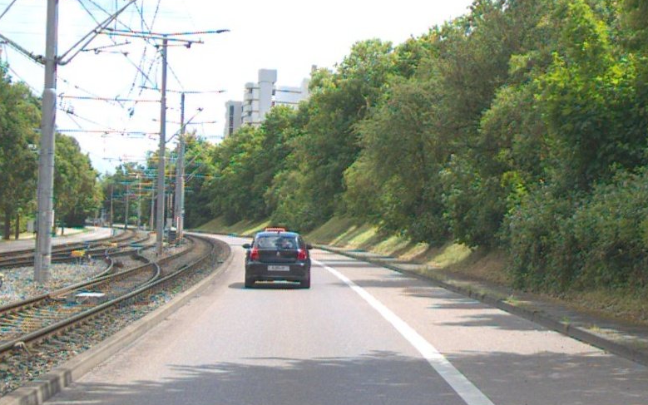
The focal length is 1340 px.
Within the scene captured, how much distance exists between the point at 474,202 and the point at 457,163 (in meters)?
3.62

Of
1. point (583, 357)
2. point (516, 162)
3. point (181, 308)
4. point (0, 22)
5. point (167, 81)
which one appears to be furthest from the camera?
point (167, 81)

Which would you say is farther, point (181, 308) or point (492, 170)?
point (492, 170)

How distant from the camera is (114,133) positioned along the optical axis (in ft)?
225

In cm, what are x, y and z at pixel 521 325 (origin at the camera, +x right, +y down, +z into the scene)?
(326, 192, 2195)

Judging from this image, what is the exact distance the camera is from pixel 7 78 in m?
79.2

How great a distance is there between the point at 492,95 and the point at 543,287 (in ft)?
37.4

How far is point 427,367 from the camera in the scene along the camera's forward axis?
49.2ft

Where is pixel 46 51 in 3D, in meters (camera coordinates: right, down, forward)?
(-7.08, -3.68, 34.66)

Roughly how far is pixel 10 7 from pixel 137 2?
318cm

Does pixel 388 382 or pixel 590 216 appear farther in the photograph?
pixel 590 216

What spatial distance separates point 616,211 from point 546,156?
1064 cm

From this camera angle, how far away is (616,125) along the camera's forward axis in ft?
97.7

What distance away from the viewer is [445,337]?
19497 millimetres

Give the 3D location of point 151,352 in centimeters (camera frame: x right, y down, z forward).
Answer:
(-211, 175, 1647)

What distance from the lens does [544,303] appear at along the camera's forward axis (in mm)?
25831

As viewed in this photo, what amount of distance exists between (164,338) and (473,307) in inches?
404

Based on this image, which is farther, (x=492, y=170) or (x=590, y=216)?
(x=492, y=170)

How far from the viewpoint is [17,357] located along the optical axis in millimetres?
15746

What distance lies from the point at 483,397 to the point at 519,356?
427 centimetres

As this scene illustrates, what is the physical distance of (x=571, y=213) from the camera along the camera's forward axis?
2908cm

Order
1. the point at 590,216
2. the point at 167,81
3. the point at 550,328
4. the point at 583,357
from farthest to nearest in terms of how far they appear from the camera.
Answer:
the point at 167,81 → the point at 590,216 → the point at 550,328 → the point at 583,357

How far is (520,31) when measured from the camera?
3967cm
